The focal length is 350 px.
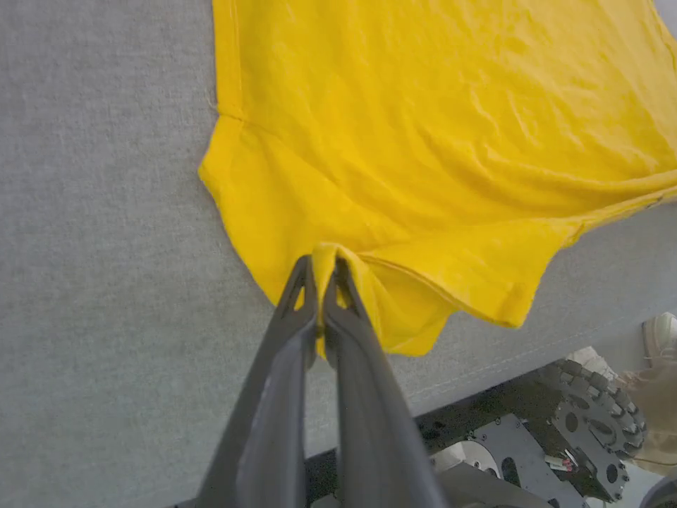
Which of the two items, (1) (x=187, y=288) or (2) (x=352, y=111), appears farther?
(2) (x=352, y=111)

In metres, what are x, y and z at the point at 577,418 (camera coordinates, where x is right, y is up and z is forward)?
(0.295, -0.203, 0.445)

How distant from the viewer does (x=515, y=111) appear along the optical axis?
0.23m

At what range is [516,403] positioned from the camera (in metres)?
0.45

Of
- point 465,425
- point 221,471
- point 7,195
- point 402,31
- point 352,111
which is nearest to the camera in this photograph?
point 221,471

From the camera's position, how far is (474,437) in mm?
410

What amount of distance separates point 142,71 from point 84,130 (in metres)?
0.04

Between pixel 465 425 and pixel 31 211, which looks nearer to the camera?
pixel 31 211

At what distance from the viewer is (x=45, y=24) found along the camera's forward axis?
0.13 metres

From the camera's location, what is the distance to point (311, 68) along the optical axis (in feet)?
0.57

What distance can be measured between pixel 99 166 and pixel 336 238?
0.11 meters

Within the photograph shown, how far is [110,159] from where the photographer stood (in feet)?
0.45

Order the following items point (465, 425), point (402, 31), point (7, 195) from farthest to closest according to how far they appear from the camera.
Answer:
point (465, 425)
point (402, 31)
point (7, 195)

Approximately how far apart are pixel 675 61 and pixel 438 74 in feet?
1.05

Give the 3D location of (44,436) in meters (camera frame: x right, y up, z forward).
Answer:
(-0.113, -0.071, 0.121)

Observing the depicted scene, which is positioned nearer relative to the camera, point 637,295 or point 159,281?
point 159,281

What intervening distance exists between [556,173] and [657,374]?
50.6cm

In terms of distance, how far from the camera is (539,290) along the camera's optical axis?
23.4 cm

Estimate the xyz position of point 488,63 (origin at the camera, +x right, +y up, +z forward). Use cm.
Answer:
(9.9, 12.6, 22.9)

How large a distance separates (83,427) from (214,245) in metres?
0.09

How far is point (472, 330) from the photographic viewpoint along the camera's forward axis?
211 mm

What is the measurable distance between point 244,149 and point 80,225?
78 millimetres

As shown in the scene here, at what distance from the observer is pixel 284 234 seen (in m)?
0.16
